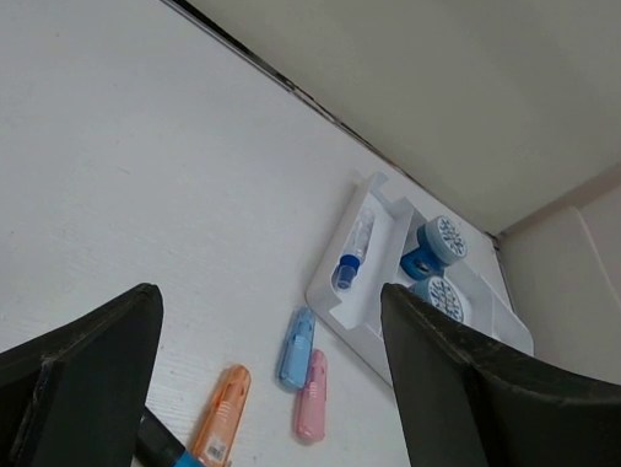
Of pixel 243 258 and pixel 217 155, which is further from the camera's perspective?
pixel 217 155

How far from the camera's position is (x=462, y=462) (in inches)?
3.14

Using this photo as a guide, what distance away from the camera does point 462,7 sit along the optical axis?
24.93 inches

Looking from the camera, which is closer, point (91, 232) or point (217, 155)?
point (91, 232)

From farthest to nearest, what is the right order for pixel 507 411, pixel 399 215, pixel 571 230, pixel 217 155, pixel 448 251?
pixel 571 230
pixel 399 215
pixel 448 251
pixel 217 155
pixel 507 411

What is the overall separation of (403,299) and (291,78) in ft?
2.076

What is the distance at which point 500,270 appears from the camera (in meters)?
0.909

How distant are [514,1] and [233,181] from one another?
0.439m

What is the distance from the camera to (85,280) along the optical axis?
1.098ft

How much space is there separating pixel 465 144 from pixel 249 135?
1.369 feet

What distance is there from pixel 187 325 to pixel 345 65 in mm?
468

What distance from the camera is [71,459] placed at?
86 millimetres

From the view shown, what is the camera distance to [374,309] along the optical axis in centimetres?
54.9

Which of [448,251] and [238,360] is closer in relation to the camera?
[238,360]

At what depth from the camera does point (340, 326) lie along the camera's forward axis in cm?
48.9

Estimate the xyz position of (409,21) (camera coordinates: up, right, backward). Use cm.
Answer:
(28.1, 13.1, -64.5)

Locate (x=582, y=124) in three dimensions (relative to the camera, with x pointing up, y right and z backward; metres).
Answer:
(0.175, 0.438, -0.792)

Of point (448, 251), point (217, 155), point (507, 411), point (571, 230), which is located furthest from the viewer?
point (571, 230)

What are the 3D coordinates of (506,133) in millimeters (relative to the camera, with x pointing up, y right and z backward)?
(163, 319, -799)

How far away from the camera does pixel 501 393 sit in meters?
0.066

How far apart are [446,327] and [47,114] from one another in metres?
0.385

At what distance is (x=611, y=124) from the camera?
31.26 inches

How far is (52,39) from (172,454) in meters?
0.367
